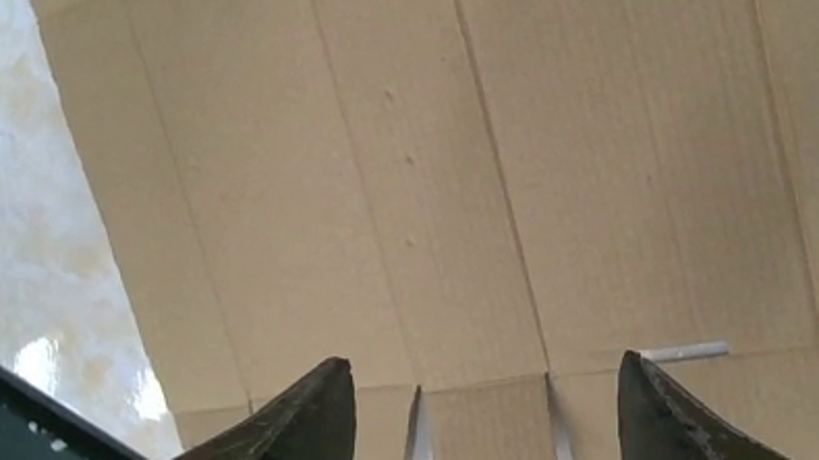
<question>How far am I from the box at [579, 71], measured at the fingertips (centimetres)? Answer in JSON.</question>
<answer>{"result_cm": 13}</answer>
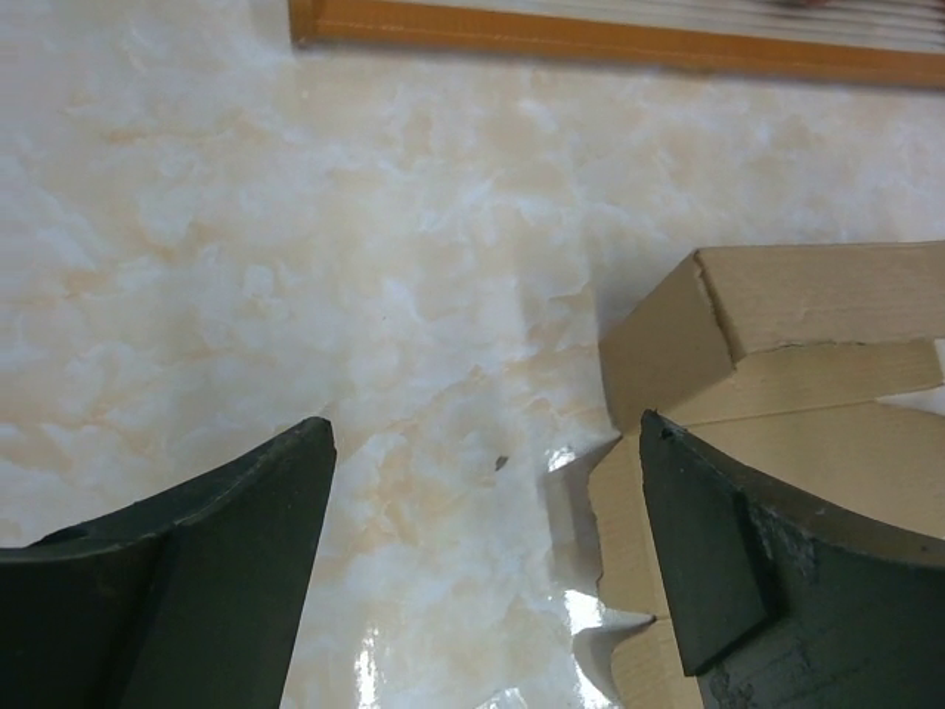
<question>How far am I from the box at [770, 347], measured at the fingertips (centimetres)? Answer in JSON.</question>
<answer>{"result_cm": 12}</answer>
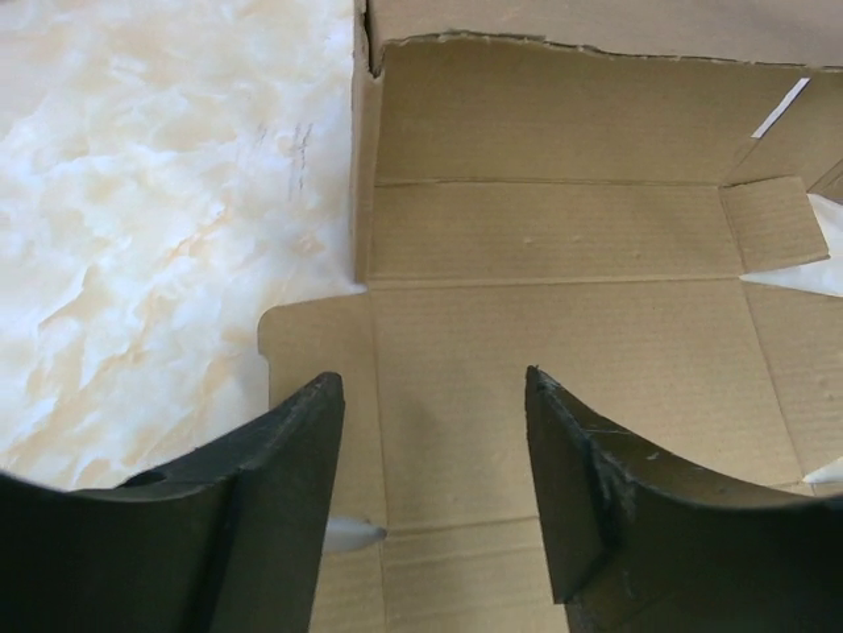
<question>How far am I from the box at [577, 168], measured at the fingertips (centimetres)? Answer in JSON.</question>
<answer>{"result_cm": 14}</answer>
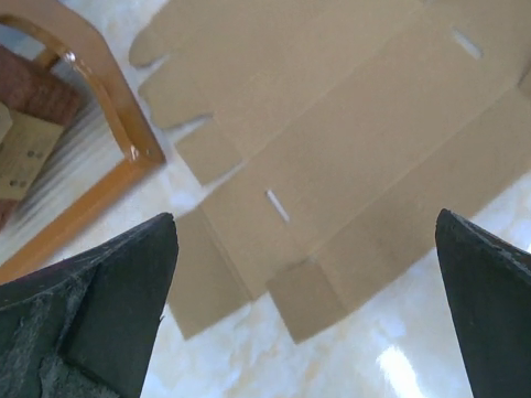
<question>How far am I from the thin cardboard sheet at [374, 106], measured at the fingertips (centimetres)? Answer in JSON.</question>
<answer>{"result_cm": 18}</answer>
